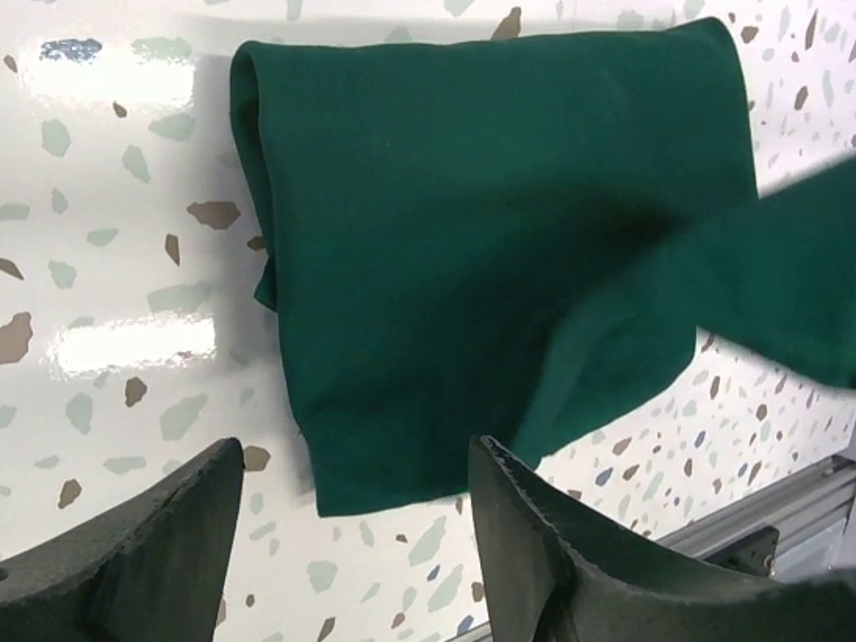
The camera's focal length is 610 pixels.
The green cloth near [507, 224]: how far in front of the fingers, along the direction the hand points? Measure in metres. Answer: 0.14
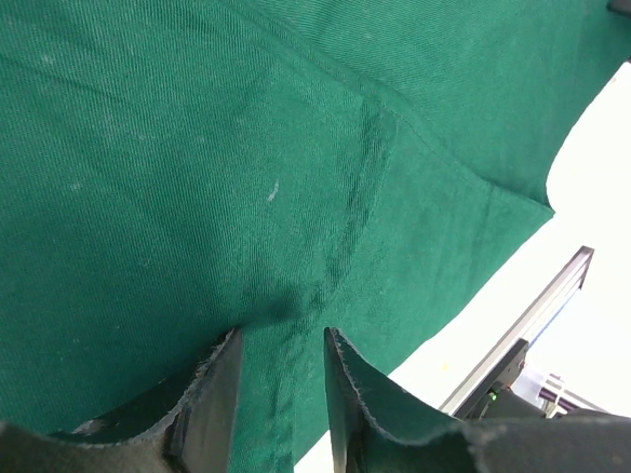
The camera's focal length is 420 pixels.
The cloth near [183, 172]: how far in front of the fingers, along the direction the hand points? Measure in metres. Answer: 0.03
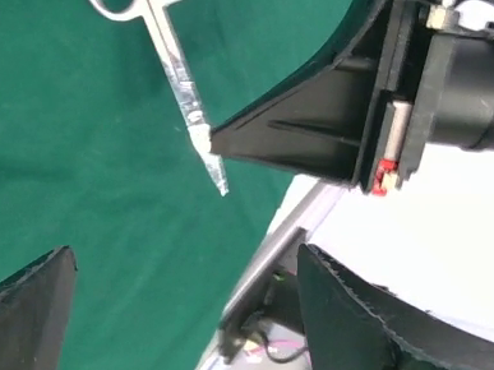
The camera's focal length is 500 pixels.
The scissors: how far in front of the fingers, along the direction the hand points? Measure in metres. Answer: 0.15
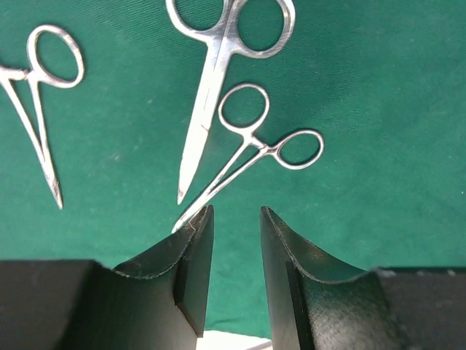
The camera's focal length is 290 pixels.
The scissors near [38, 74]: how far in front of the fingers, along the direction the hand points? Measure in metres. Answer: 0.05
